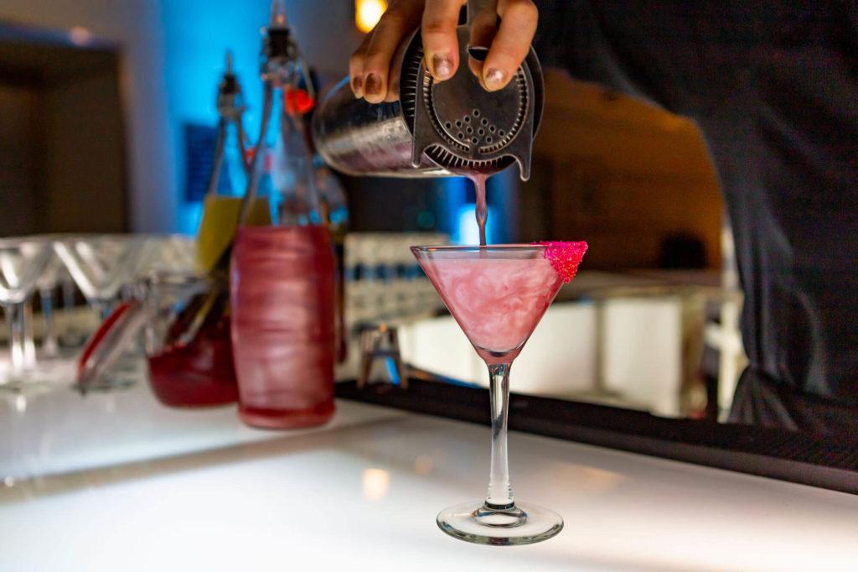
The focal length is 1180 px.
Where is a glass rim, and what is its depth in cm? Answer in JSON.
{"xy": [481, 247], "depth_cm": 67.2}
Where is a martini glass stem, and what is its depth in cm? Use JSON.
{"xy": [499, 439], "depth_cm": 71.3}
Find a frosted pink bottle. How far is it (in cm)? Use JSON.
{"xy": [283, 325], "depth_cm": 93.7}
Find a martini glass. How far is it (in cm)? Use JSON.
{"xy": [498, 337], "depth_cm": 71.7}
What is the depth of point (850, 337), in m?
1.019
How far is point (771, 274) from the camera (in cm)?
108.8
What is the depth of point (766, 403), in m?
1.077
